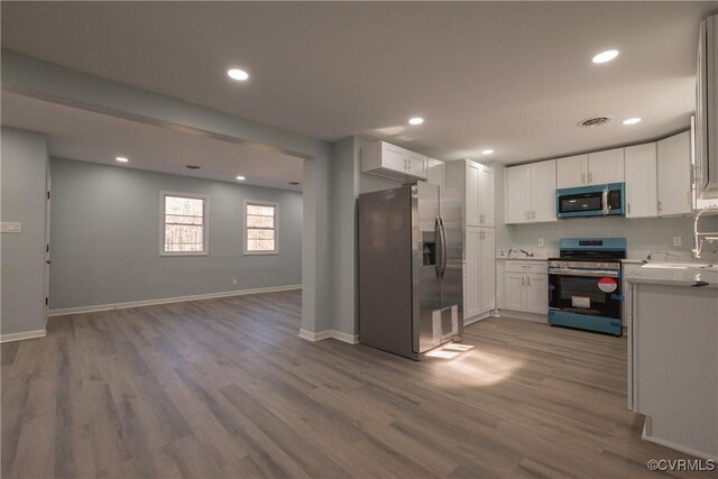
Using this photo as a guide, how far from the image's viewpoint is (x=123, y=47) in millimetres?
2139

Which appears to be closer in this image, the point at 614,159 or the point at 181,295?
the point at 614,159

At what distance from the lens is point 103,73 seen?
2451 millimetres

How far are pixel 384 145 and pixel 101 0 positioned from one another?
2644 millimetres

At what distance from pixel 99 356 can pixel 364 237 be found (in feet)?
10.1

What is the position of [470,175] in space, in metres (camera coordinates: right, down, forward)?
(1.64, -0.94, 4.70)

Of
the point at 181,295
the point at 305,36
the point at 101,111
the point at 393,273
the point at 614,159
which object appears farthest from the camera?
the point at 181,295

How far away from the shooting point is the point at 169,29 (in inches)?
77.3

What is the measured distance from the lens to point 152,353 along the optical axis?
3.44m

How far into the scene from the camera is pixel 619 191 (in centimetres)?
426

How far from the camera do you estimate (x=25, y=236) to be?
393 centimetres

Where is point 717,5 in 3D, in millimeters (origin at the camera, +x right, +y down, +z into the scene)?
(1967, -1287, 1757)

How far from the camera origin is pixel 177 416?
2.21m

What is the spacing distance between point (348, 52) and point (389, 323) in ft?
8.55

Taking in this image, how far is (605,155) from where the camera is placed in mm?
4398

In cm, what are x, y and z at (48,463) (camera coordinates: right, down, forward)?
(-168, 121, 173)

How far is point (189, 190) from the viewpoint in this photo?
6672mm

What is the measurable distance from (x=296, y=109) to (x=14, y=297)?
411 cm

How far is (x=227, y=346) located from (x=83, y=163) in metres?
4.42

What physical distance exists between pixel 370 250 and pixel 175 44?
8.36 feet

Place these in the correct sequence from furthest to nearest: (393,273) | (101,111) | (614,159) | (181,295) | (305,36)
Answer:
(181,295), (614,159), (393,273), (101,111), (305,36)

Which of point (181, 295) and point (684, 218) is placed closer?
point (684, 218)
